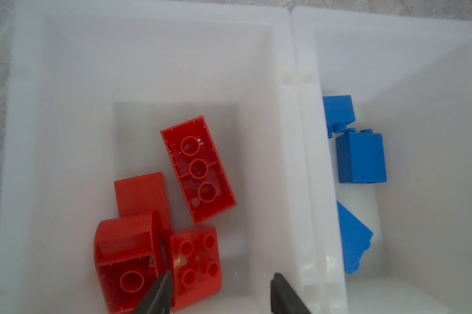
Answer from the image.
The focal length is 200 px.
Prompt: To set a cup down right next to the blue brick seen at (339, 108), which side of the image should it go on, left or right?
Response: right

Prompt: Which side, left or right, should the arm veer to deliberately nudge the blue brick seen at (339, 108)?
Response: right

